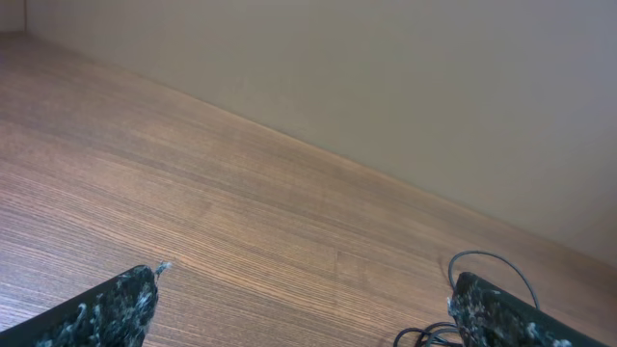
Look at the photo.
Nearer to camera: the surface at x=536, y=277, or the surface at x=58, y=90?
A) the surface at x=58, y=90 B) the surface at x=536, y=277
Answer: A
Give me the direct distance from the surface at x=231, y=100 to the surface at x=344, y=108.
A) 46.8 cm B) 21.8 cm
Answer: B
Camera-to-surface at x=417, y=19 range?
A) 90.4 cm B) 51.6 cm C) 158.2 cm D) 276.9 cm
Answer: B
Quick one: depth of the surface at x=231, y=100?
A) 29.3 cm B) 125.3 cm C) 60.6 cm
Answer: C
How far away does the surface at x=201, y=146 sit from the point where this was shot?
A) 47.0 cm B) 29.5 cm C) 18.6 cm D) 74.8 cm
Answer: A
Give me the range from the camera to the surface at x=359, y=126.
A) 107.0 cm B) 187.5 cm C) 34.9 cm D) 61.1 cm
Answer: D
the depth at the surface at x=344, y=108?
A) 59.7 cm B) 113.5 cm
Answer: A
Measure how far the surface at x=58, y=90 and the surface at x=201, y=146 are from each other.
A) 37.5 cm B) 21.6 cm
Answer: B
